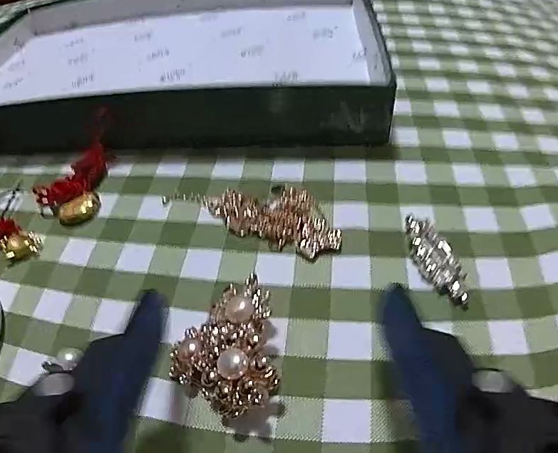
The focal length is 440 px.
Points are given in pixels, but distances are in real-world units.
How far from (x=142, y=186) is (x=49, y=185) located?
0.056 meters

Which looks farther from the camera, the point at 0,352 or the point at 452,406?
the point at 0,352

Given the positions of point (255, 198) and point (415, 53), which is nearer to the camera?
point (255, 198)

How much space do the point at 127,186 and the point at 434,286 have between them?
5.78 inches

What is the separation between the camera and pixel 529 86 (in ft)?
0.823

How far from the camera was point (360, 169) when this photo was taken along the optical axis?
20.2 cm

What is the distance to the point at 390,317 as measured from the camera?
106 millimetres

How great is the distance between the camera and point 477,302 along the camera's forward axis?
14.9cm

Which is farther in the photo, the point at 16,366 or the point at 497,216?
the point at 497,216

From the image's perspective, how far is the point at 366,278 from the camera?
0.161 m

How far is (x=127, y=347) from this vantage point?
87 millimetres

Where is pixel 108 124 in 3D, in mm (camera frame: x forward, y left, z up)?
(211, 89, 52)

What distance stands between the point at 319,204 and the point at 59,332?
0.120m

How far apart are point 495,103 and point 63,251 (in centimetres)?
25.1

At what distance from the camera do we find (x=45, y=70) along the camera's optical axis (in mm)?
308

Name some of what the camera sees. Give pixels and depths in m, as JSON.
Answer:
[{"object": "crystal brooch", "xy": [437, 261], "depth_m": 0.160}]

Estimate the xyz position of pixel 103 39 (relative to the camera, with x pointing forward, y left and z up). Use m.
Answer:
(0.338, 0.155, 0.163)

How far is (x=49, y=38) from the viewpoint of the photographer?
0.362 metres
